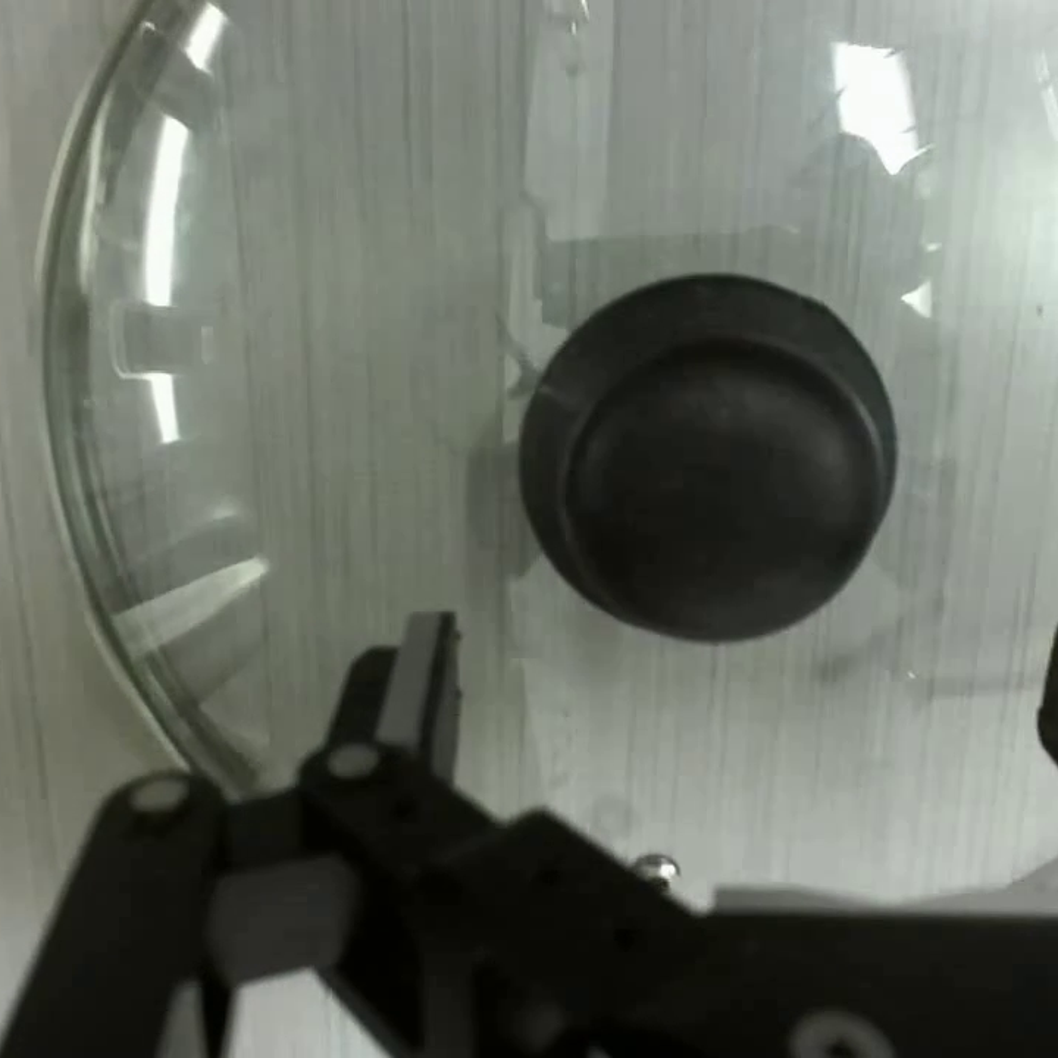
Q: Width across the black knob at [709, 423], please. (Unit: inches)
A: Just about 2.1 in.
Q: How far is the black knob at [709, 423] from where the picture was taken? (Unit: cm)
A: Roughly 14.9 cm from the viewpoint.
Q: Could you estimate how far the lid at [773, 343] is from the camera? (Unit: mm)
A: Maybe 151 mm.
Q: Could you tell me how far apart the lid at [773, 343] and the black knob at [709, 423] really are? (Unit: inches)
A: I'd say 0.6 in.
